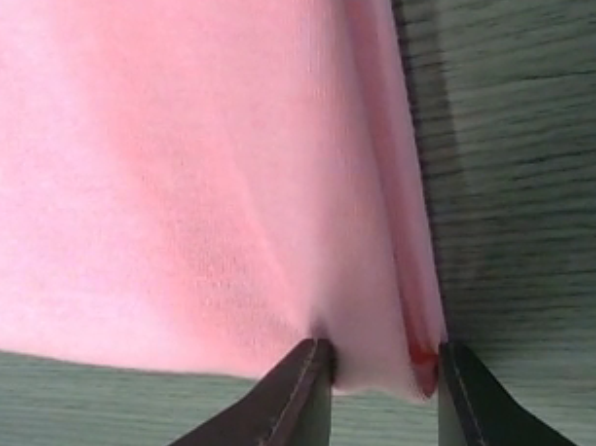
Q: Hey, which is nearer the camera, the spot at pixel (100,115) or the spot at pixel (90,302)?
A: The spot at pixel (100,115).
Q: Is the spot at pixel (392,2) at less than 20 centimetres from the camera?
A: Yes.
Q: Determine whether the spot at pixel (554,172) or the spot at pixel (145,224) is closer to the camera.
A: The spot at pixel (554,172).
